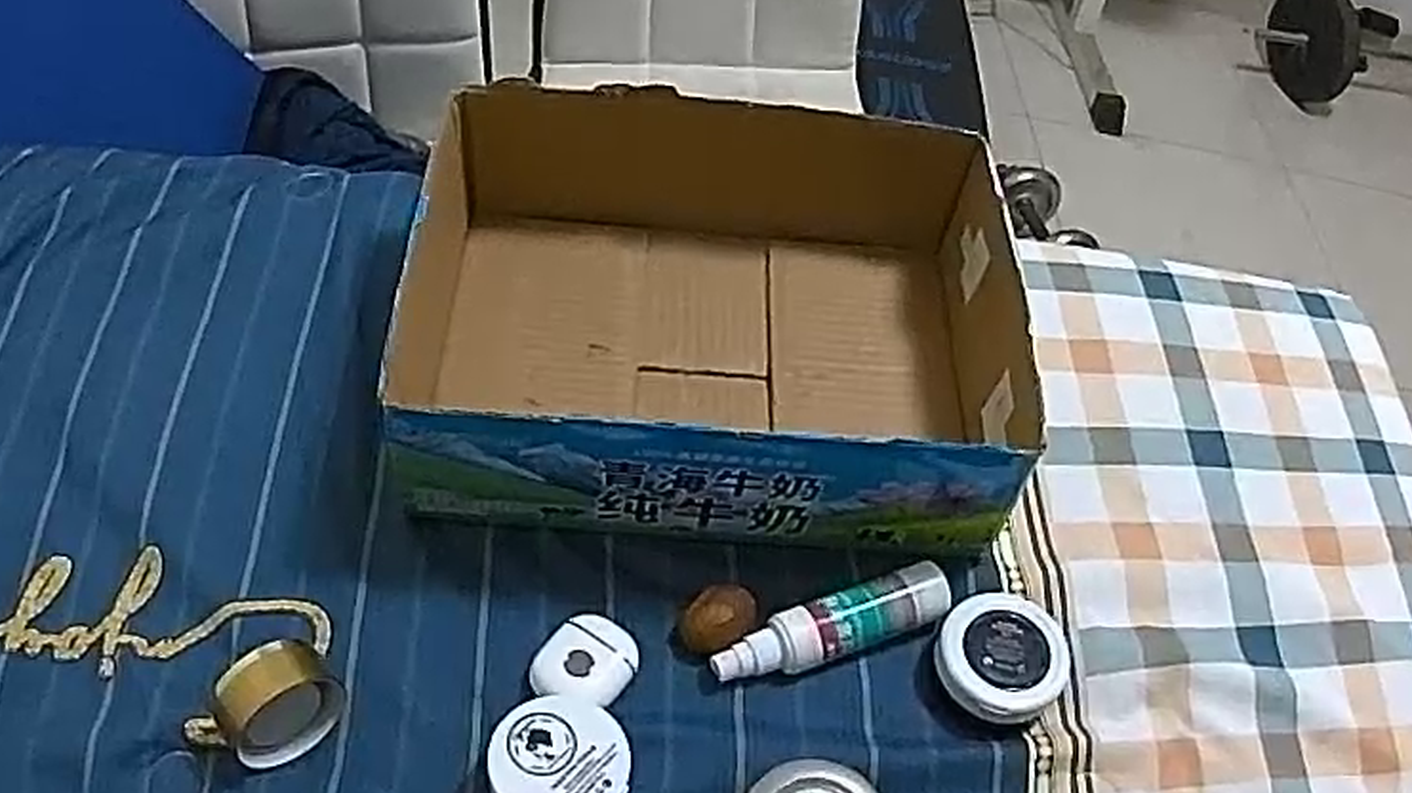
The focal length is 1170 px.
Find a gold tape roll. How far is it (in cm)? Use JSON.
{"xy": [273, 696], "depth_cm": 52.2}
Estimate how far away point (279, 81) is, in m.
1.169
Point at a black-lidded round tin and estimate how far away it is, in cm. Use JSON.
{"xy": [999, 652], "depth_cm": 59.1}
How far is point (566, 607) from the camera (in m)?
0.617
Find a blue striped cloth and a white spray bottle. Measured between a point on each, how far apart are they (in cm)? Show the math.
Blue striped cloth: pixel (42, 530), depth: about 61.4 cm
White spray bottle: pixel (833, 616), depth: about 59.4 cm
Gap in the image plane: about 44.2 cm
Depth gap = 61.4 - 59.4 = 2.0 cm
Total distance = sqrt(gap in the image plane^2 + depth gap^2) = sqrt(44.2^2 + 2.0^2) = 44.2 cm
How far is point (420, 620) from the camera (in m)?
0.607
